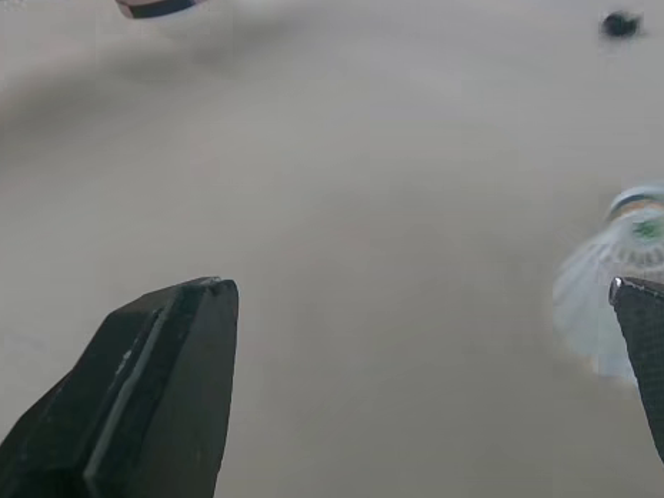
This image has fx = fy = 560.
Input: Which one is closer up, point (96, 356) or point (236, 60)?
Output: point (96, 356)
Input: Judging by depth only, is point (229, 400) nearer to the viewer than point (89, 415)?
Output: no
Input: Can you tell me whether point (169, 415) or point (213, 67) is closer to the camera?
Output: point (169, 415)
